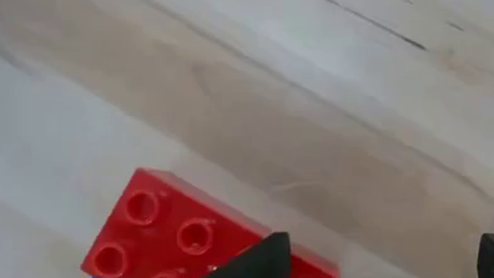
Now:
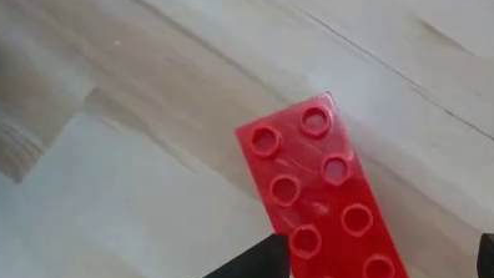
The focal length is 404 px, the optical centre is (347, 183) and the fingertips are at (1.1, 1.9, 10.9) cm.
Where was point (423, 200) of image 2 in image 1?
[324, 106]
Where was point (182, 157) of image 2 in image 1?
[39, 75]
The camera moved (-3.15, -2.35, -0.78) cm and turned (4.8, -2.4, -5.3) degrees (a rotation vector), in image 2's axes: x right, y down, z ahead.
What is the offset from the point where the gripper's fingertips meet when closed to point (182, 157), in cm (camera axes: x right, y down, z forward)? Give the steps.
In image 1: (39, 75)
Lens distortion: small
Corrected for the turn = (39, 75) rotated by (-4.8, 2.4, 5.3) degrees = (80, 87)
Parallax in x = 80 − 182 = -102 px
Pixels from centre = 80 − 347 = -267 px
Depth = (focal length × move right − pixels from centre × move ahead) ÷ parallax = (404 × (-3.15) − (-267) × (-0.78)) ÷ (-102) = (-1272.6 − 208.26) ÷ (-102) = -1480.86 ÷ (-102) = 14.5 cm
Right of the camera = (x − centre x) × depth ÷ focal length = (182 − 347) × 14.5 ÷ 404 = -5.9 cm
Down from the camera = (y − centre y) × depth ÷ focal length = (157 − 183) × 14.5 ÷ 404 = -0.9 cm
From the fingertips = (right, down, depth) − fingertips = (-5.9, -0.9, 14.5) − (1.1, 1.9, 10.9) = (-7.0, -2.8, 3.6) cm
Between the fingers? no
